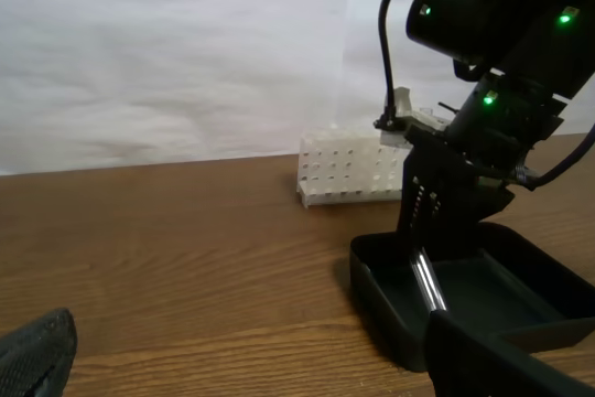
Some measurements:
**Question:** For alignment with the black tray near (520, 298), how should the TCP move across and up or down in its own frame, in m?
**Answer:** Move the gripper 0.258 m to the right and 0.162 m down.

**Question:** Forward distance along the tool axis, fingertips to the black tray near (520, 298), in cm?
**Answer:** It's 20.0 cm.

